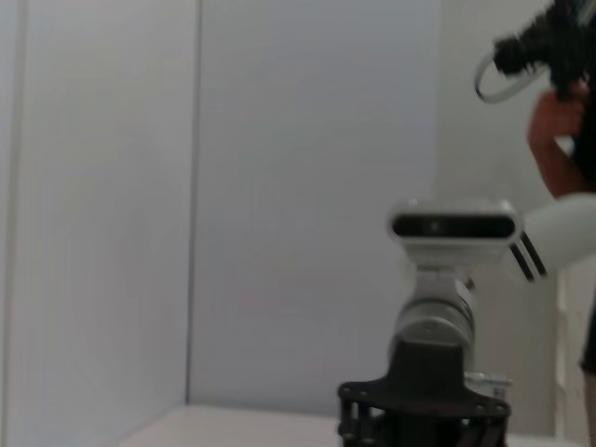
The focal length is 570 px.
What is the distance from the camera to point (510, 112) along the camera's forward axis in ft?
4.98

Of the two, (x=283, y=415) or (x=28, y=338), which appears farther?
(x=283, y=415)

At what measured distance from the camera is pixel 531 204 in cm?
149.6

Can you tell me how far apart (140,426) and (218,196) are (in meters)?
0.36

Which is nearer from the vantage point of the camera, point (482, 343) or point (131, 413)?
point (131, 413)

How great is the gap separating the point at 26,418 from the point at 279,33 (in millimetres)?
635

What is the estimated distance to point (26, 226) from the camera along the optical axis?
0.57 m

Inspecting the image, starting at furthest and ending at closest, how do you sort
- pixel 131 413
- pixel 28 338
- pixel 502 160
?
pixel 502 160
pixel 131 413
pixel 28 338

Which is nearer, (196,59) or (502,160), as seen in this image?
(196,59)

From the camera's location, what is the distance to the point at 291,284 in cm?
89.6

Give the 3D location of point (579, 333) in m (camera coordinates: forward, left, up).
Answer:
(1.527, -0.767, -0.287)

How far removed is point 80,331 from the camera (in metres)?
0.65

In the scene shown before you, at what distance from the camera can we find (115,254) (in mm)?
713

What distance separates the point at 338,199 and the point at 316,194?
3.6cm

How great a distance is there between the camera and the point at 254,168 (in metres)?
0.90

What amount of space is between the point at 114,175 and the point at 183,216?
18.8cm

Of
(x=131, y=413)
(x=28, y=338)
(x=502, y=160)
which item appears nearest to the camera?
(x=28, y=338)

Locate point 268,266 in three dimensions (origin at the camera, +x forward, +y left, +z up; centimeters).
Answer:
(90.0, 3.7, -6.5)

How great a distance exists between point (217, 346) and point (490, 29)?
1.17 m

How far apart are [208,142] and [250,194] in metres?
0.10

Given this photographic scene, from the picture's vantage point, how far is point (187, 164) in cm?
88.9

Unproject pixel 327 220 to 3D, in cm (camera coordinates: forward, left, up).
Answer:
(88.9, -5.6, 0.9)

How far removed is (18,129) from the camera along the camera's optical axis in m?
0.56
